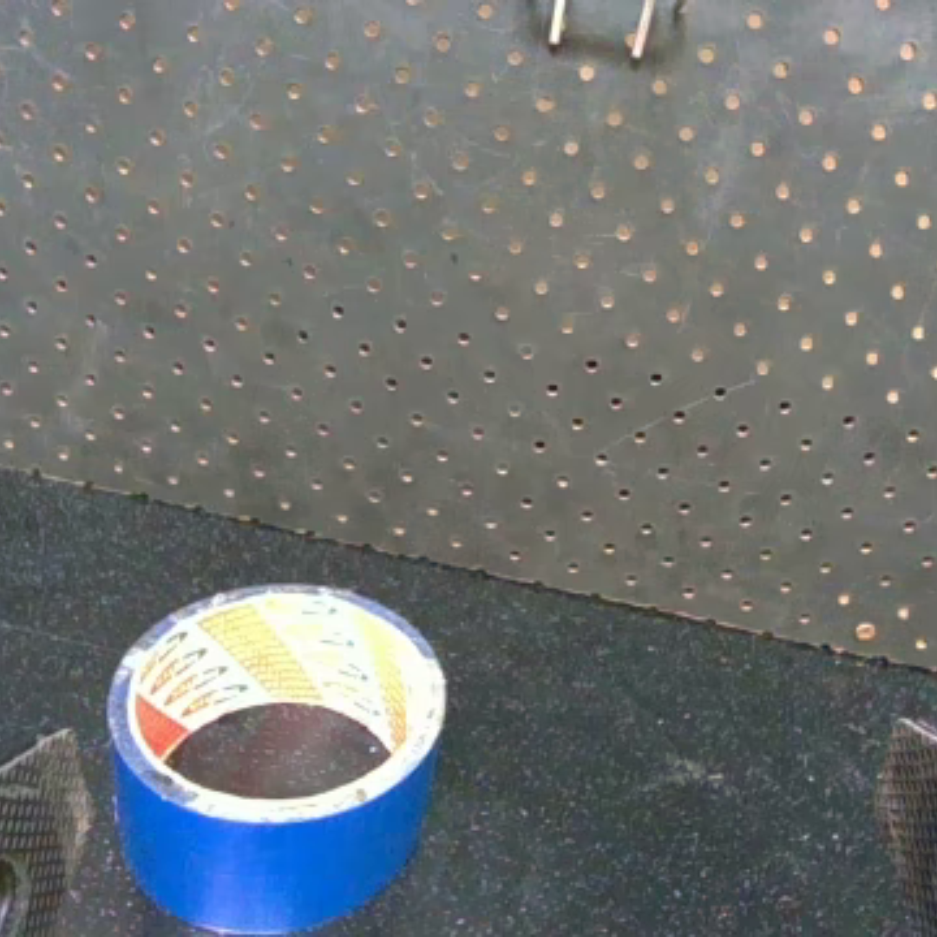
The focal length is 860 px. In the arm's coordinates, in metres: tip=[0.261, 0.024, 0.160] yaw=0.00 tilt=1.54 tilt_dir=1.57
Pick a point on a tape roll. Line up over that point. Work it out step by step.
Tape roll: at (277, 756)
Spot straight below the gripper: below the picture
Error right in the picture ≈ -0.044 m
Error up in the picture ≈ 0.123 m
Picture right, in the arm's axes = (cos(yaw), sin(yaw)) = (cos(0.00), sin(0.00)) = (1.000, 0.000)
Picture up, in the arm's axes = (-sin(yaw), cos(yaw)) = (0.000, 1.000)
Move = error right × picture right + error up × picture up = -0.044 × (1.000, 0.000) + 0.123 × (0.000, 1.000) = (-0.044, 0.123) m
New position = tip + move = (0.261, 0.024) + (-0.044, 0.123) = (0.217, 0.147) m
Distance to move = √((-0.044)² + 0.123²) = 0.131 m
Lined up to begin with (within 0.02 m)? 0.131 ≥ 0.02, so no
